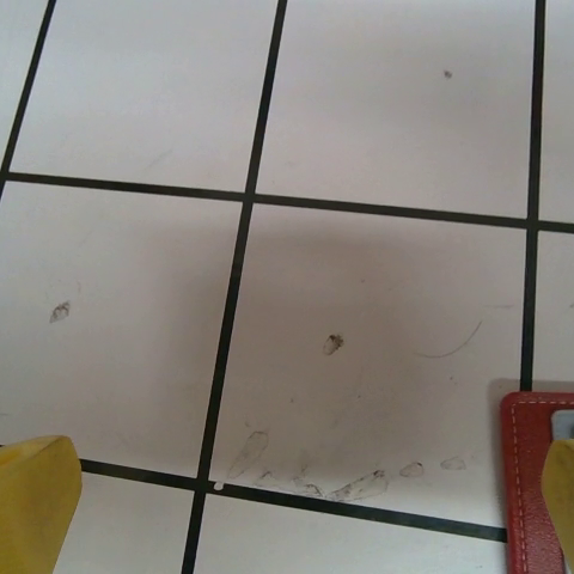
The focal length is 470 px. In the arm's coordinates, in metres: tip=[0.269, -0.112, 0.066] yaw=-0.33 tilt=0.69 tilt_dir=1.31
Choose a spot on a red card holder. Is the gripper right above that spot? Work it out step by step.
Red card holder: pixel (525, 411)
Where the gripper would land: (320, 437)
Error right in the picture ≈ 0.063 m
Error up in the picture ≈ 0.009 m
Picture right, in the arm's axes = (cos(yaw), sin(yaw)) = (cos(-0.33), sin(-0.33)) = (0.946, -0.324)
Picture up, in the arm's axes = (-sin(yaw), cos(yaw)) = (0.324, 0.946)
Move = error right * picture right + error up * picture up = 0.063 * (0.946, -0.324) + 0.009 * (0.324, 0.946) = (0.063, -0.012) m
Target = tip + move = (0.269, -0.112) + (0.063, -0.012) = (0.332, -0.124) m
Length of the move = sqrt(0.063^2 + (-0.012)^2) = 0.064 m
Lined up (within 0.02 m)? 0.064 >= 0.02, so no
